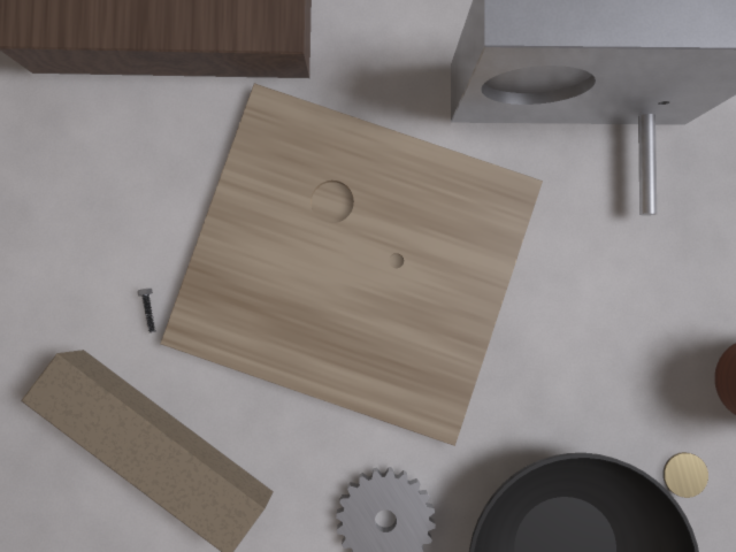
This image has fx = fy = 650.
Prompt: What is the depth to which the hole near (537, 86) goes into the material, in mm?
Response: 5

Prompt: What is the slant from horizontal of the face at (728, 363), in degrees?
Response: 87

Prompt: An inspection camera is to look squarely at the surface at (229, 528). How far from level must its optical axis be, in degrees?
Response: 90

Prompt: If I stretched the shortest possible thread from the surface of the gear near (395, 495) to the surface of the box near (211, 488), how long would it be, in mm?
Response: 31

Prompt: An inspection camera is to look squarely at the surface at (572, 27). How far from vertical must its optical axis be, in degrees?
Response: 0

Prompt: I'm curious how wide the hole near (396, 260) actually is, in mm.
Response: 7

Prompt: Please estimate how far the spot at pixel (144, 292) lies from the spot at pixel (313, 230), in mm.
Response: 86

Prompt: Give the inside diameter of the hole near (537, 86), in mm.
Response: 46

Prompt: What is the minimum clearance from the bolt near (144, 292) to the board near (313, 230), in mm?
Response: 5

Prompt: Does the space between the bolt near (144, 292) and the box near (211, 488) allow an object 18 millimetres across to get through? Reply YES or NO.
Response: YES.

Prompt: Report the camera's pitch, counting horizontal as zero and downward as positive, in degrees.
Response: 87

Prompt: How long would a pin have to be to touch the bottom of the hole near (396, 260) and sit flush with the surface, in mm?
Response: 3

